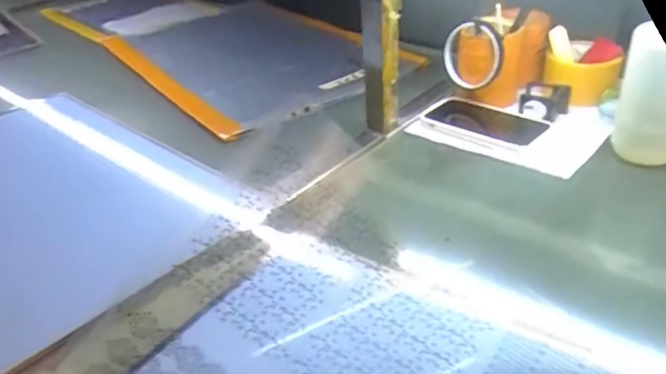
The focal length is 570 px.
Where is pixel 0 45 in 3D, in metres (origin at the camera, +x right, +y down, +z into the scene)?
(-0.703, -0.298, 1.207)

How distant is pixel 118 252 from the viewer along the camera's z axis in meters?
1.091

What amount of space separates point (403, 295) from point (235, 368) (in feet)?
0.426

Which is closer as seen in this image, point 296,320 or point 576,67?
point 296,320

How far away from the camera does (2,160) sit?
0.915 metres

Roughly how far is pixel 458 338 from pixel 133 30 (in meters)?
1.023

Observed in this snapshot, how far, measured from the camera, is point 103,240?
106.3 centimetres

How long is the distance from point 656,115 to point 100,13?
1156 millimetres

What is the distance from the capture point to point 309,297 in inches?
16.06

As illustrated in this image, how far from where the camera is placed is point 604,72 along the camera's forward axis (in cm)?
76.8

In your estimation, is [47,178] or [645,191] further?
[47,178]

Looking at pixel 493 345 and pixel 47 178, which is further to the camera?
pixel 47 178

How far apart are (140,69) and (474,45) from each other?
0.599 meters

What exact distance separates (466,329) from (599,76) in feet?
1.671

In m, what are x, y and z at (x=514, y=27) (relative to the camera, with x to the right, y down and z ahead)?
(0.236, -0.206, 0.742)

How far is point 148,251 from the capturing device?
110.5 centimetres

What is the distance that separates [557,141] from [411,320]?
0.372 meters

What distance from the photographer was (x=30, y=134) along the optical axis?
0.881 meters

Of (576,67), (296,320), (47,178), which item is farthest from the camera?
(47,178)

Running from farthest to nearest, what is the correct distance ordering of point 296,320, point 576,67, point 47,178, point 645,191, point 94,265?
1. point 94,265
2. point 47,178
3. point 576,67
4. point 645,191
5. point 296,320

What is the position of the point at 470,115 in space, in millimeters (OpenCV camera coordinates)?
(199, -103, 830)

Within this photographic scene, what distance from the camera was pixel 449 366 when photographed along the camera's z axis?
40.3 centimetres

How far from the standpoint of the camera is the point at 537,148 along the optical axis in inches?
26.98
